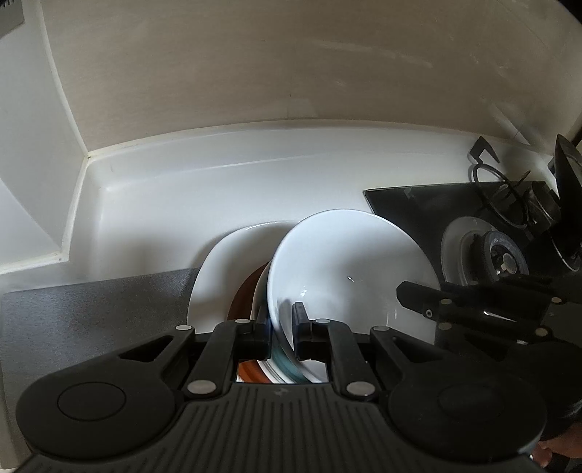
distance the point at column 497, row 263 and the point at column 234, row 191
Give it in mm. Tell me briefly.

Roughly 362 millimetres.

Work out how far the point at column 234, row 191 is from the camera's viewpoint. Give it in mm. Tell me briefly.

About 340 millimetres from the camera.

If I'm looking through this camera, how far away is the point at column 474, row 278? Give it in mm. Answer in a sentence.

The point at column 474, row 278 sits about 288 millimetres away.

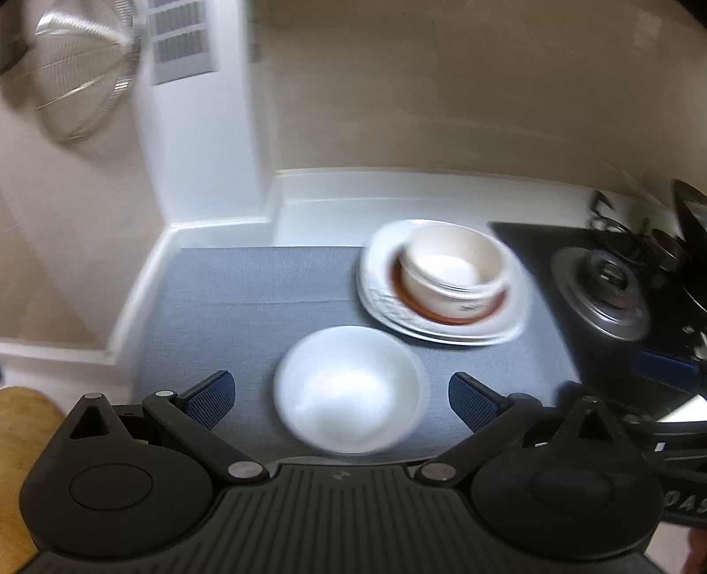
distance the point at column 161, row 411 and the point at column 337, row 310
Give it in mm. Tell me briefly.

Roughly 303 millimetres.

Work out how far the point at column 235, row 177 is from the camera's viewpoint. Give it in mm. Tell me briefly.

About 404 millimetres from the camera.

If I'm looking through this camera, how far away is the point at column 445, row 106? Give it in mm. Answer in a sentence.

The point at column 445, row 106 sits about 470 millimetres away.

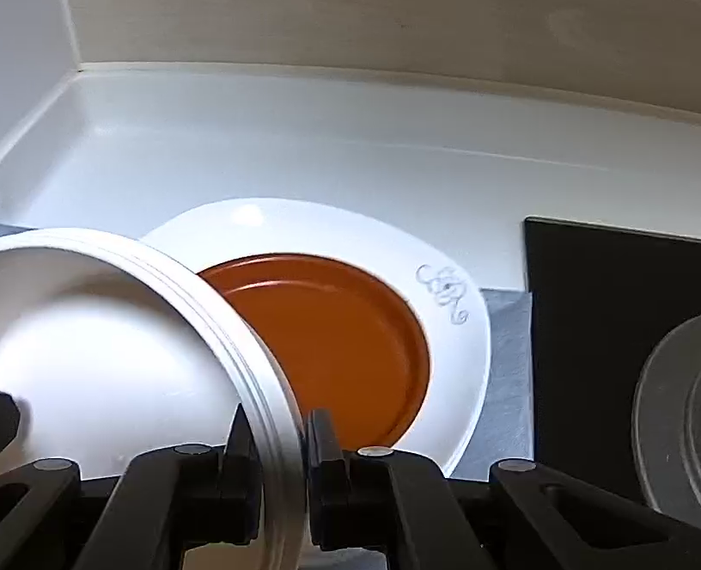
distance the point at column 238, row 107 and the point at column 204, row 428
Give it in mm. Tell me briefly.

Roughly 385 millimetres.

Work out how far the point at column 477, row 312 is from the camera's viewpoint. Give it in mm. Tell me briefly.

About 324 millimetres from the camera.

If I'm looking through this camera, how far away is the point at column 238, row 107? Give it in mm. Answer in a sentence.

The point at column 238, row 107 sits about 489 millimetres away.

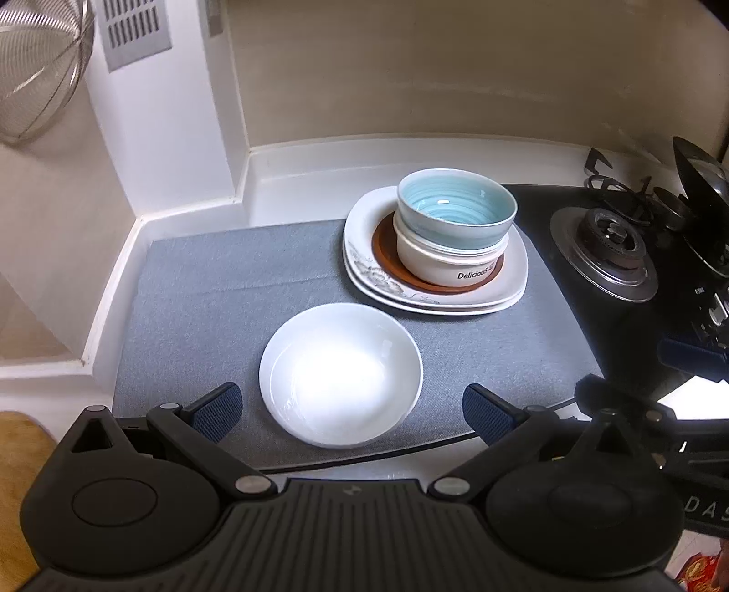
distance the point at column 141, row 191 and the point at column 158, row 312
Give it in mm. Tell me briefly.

Roughly 170 millimetres.

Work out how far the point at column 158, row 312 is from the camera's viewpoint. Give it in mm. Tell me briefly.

About 331 millimetres from the camera.

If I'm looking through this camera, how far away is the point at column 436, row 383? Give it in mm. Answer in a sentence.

The point at column 436, row 383 sits about 287 millimetres away.

